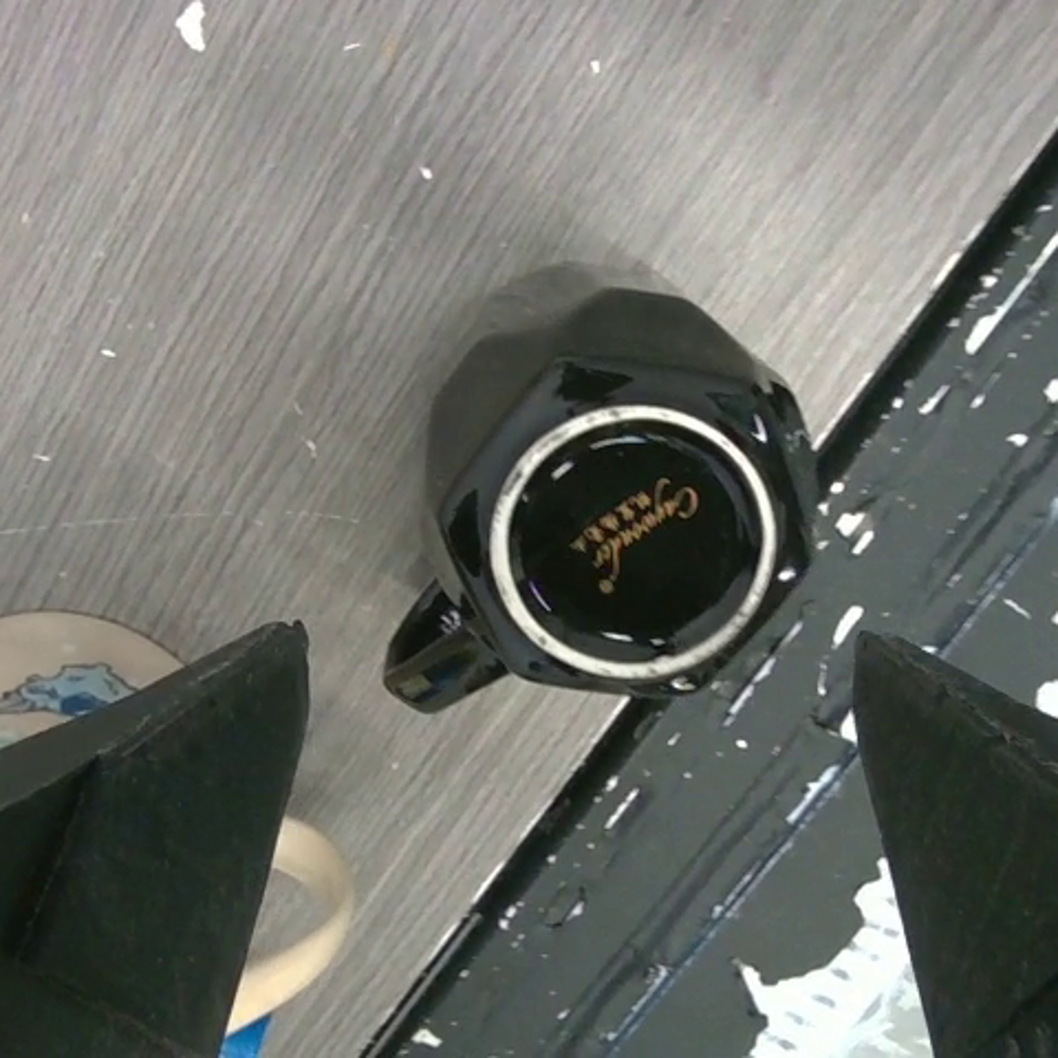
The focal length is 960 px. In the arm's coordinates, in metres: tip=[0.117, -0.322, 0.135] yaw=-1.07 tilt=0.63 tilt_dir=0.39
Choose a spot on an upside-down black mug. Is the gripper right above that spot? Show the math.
Upside-down black mug: at (624, 519)
Going straight down, the gripper lands at: (575, 631)
Error right in the picture ≈ 0.008 m
Error up in the picture ≈ 0.019 m
Picture right, in the arm's axes = (cos(yaw), sin(yaw)) = (cos(-1.07), sin(-1.07)) = (0.480, -0.877)
Picture up, in the arm's axes = (-sin(yaw), cos(yaw)) = (0.877, 0.480)
Move = error right · picture right + error up · picture up = 0.008 · (0.480, -0.877) + 0.019 · (0.877, 0.480) = (0.021, 0.002) m
New position = tip + move = (0.117, -0.322) + (0.021, 0.002) = (0.138, -0.320) m
Distance to move = √(0.021² + 0.002²) = 0.021 m
Lined up (within 0.02 m)? 0.021 ≥ 0.02, so no
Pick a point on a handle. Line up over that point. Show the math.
Handle: at (437, 651)
Going straight down, the gripper lands at: (575, 631)
Error right in the picture ≈ -0.027 m
Error up in the picture ≈ -0.025 m
Picture right, in the arm's axes = (cos(yaw), sin(yaw)) = (cos(-1.07), sin(-1.07)) = (0.480, -0.877)
Picture up, in the arm's axes = (-sin(yaw), cos(yaw)) = (0.877, 0.480)
Move = error right · picture right + error up · picture up = -0.027 · (0.480, -0.877) + (-0.025) · (0.877, 0.480) = (-0.035, 0.012) m
New position = tip + move = (0.117, -0.322) + (-0.035, 0.012) = (0.082, -0.310) m
Distance to move = √((-0.035)² + 0.012²) = 0.037 m
Lined up before moving (within 0.02 m)? 0.037 ≥ 0.02, so no
